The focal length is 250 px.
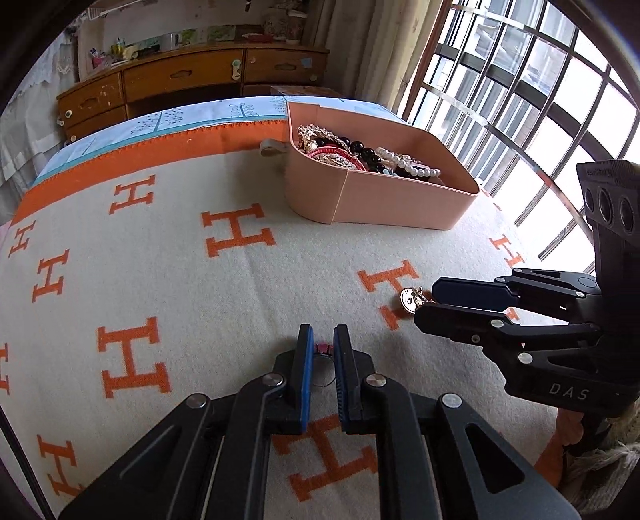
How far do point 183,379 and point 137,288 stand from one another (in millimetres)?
66

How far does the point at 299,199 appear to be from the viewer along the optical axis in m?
0.171

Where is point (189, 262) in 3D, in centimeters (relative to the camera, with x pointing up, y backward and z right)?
(0.6, -14.1, -8.2)

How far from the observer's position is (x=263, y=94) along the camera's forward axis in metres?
0.797

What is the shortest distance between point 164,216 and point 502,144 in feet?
2.565

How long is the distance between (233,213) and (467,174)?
219 millimetres

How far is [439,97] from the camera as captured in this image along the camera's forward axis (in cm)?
61.4

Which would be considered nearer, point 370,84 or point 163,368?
point 163,368

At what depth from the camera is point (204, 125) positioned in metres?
0.252

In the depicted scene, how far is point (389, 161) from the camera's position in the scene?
21.3 cm

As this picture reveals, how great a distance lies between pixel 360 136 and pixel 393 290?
0.611ft

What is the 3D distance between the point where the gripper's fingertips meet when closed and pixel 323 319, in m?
0.010

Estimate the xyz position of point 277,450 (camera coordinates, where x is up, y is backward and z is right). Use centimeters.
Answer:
(-8.5, -9.3, -2.0)

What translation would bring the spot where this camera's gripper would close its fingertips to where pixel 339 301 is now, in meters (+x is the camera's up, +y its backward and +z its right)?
(0.017, -0.015, 0.012)

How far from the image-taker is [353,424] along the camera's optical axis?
0.216ft

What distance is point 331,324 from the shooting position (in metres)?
0.137

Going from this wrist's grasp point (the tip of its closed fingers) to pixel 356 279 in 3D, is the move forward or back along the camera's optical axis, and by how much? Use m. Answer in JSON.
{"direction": "forward", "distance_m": 0.027}

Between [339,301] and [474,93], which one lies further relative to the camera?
[474,93]

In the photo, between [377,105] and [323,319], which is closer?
[323,319]

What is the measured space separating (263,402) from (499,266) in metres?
0.242

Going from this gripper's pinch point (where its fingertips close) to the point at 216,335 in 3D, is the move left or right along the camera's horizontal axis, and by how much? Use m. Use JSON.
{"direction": "left", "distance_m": 0.054}

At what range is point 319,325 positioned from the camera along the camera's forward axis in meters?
0.135

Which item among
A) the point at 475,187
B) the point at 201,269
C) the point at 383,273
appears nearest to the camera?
the point at 201,269

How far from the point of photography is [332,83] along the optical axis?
31.89 inches

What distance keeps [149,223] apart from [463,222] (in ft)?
0.951

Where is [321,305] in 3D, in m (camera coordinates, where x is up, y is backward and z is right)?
(-0.020, -0.142, 0.002)

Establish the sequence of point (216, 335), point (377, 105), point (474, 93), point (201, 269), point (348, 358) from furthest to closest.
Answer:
point (474, 93), point (377, 105), point (201, 269), point (216, 335), point (348, 358)
